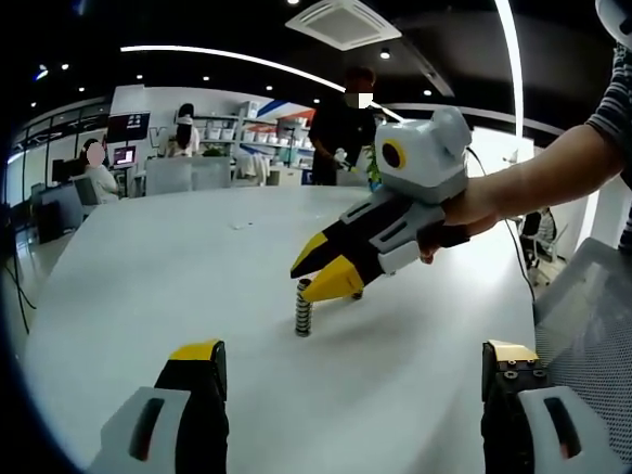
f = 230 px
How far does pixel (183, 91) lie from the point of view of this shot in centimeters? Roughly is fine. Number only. 340
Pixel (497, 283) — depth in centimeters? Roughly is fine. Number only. 34
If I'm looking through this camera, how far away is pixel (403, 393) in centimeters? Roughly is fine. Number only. 14
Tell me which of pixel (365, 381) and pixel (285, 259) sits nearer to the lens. pixel (365, 381)
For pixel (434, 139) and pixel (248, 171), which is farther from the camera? pixel (248, 171)
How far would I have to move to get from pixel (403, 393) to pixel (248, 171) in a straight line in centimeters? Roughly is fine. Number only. 288
